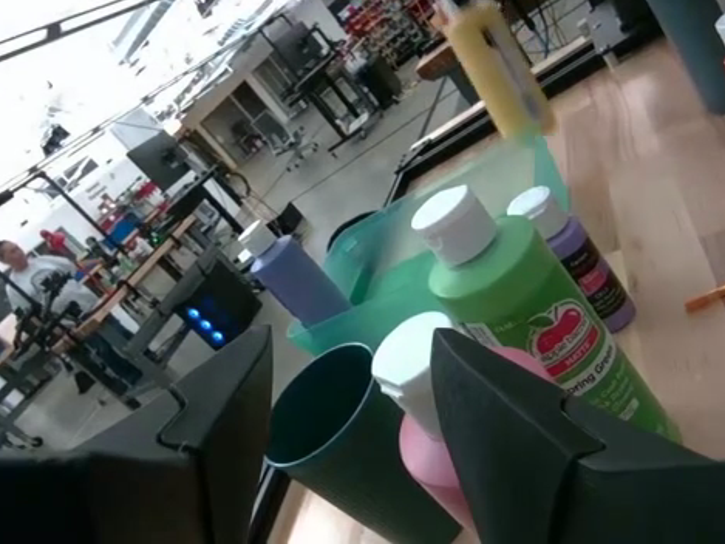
Which way — left or right — should the gripper slide to line up with the green bottle at pixel (503, 286)?
right
With respect to the camera, is the pink bottle at pixel (399, 367) moved farther or closer when it's brought to the dark cup at pixel (323, 405)?
farther
How does the green bottle at pixel (503, 286) compare with the dark cup at pixel (323, 405) in distance from the camera? Answer farther or closer.
closer
